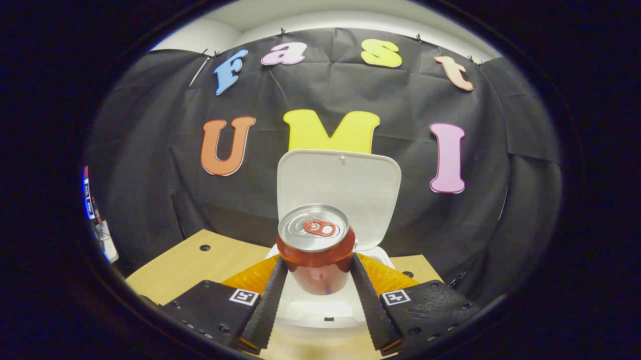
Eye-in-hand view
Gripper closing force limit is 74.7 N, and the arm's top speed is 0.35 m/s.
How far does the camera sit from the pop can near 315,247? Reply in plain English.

Roughly 9.8 cm.

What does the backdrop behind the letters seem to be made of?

It seems to be made of black fabric, with visible folds and creases.

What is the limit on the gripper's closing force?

The gripper's closing force limit is 74.7 N.

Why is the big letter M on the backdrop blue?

The letter M is actually yellow, not blue.

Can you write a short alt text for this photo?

Fisheye view of a gripper holding a drink can at an open white container, with colorful letters on the wall behind.

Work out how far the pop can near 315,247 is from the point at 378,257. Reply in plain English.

Just about 20.9 cm.

